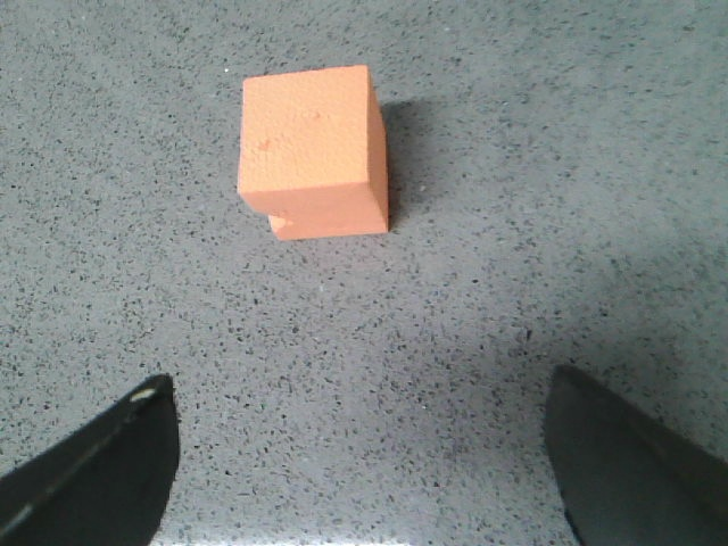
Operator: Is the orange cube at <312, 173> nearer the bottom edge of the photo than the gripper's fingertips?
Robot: No.
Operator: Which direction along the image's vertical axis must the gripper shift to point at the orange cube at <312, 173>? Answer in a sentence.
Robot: Head up to aim at the orange cube at <312, 173>.
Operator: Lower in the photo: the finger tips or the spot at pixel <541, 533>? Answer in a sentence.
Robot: In the photo, the spot at pixel <541, 533> appears lower than the finger tips.
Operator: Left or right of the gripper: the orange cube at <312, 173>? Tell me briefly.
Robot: Left, as far as I can tell.
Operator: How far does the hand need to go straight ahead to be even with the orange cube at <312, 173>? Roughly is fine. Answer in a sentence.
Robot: I'd say 14 cm.
